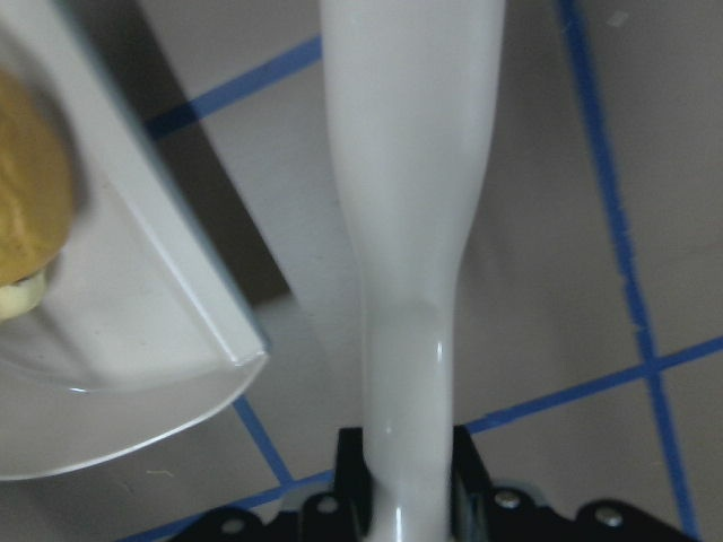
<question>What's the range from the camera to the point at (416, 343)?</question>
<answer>Around 13.2 centimetres</answer>
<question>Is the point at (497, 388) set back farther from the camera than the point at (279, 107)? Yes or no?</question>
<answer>Yes</answer>
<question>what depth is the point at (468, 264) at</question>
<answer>Around 28.4 centimetres</answer>
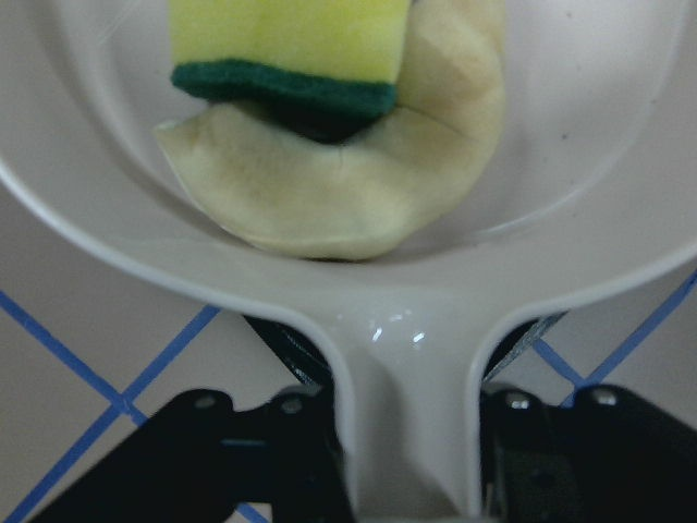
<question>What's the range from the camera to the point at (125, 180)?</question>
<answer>Around 15.8 centimetres</answer>
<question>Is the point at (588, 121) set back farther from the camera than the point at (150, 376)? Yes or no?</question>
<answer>No</answer>
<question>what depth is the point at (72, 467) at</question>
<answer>Around 33.9 centimetres</answer>
